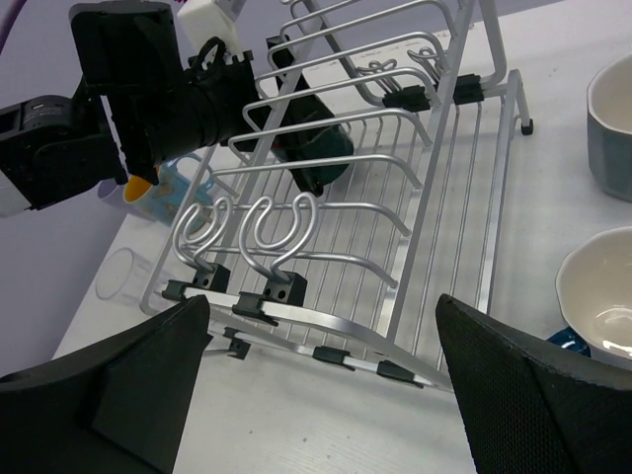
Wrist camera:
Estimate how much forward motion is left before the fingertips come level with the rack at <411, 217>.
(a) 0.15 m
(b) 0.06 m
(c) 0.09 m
b
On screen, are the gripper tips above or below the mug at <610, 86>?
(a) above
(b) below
b
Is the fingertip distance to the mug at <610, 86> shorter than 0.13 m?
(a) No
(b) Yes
a
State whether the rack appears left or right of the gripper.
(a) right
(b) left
a
